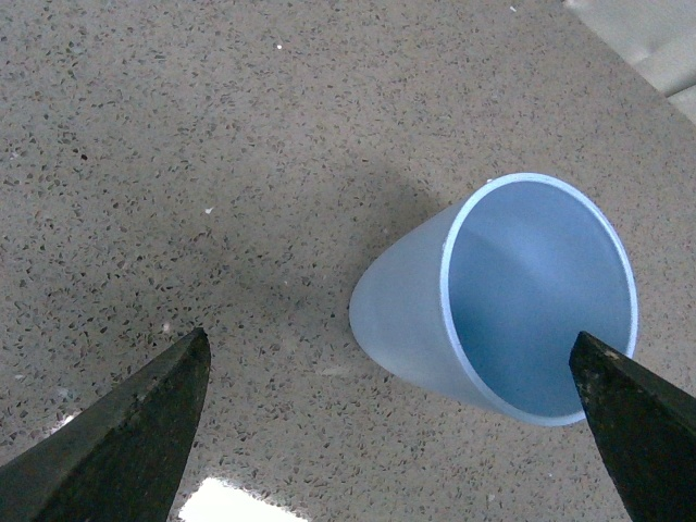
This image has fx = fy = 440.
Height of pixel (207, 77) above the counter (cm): 0.0
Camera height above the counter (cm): 20.5
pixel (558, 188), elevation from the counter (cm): 10.7
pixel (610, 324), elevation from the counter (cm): 10.1
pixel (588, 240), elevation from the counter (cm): 10.0
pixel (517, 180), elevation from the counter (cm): 10.7
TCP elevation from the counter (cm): 11.2
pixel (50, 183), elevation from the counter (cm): 0.0
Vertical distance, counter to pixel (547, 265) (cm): 7.9
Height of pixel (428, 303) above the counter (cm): 9.8
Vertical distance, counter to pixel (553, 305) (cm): 7.8
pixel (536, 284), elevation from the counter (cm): 7.1
